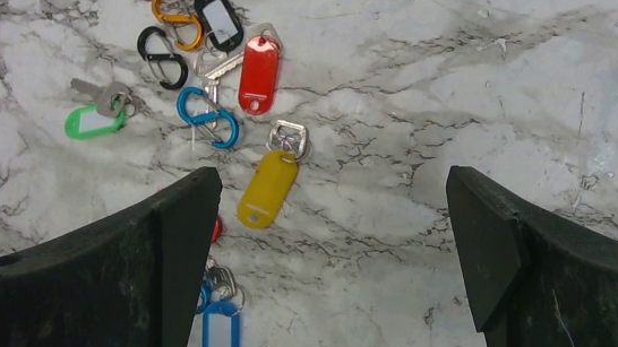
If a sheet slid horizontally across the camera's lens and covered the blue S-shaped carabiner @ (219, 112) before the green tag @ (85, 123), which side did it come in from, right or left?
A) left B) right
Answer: B
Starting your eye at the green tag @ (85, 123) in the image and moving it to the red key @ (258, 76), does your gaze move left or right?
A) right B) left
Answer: A
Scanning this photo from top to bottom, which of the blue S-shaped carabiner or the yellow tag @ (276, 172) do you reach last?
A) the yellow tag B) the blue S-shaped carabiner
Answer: A
